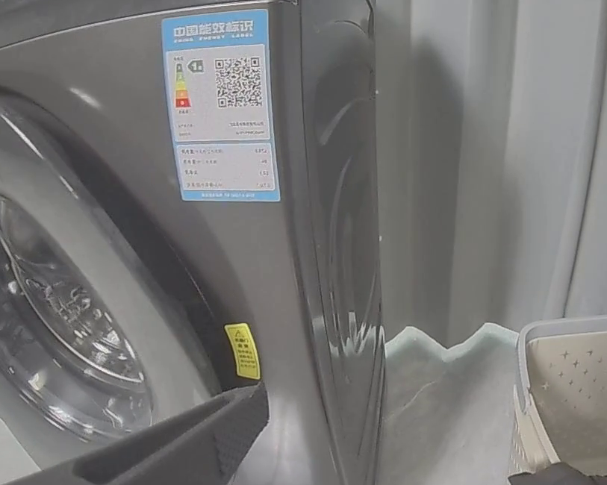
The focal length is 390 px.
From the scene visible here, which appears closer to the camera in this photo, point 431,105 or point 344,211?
point 344,211

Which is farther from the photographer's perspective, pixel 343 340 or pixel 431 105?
pixel 431 105

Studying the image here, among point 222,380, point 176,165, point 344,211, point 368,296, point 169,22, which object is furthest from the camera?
point 368,296

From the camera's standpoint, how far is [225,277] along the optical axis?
0.902 feet

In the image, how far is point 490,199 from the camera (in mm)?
734

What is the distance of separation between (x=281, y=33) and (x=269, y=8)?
0.58 inches

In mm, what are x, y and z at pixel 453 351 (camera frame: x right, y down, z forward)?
(349, 276, 890)

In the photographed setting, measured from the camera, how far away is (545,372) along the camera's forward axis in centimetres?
46.4

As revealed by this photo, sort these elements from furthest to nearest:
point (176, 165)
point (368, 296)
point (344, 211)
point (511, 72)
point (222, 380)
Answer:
point (511, 72), point (368, 296), point (344, 211), point (222, 380), point (176, 165)

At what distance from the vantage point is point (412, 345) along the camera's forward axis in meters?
0.943

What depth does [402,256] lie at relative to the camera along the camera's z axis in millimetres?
852

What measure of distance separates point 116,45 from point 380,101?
1.799 feet

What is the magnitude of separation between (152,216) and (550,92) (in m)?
0.710

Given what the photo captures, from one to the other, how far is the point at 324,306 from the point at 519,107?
2.088 feet

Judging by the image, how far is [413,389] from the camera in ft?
2.673

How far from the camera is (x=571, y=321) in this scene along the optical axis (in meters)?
0.431

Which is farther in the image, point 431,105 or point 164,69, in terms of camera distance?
point 431,105

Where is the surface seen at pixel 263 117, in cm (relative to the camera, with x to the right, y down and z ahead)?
(-2.4, -6.8, 21.6)

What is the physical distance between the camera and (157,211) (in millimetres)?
266

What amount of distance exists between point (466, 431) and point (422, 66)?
2.382 ft

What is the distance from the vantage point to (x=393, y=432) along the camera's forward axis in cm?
72.9

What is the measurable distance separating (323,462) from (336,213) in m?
0.232

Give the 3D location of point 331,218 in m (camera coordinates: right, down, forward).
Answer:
(0.022, -0.019, 0.316)
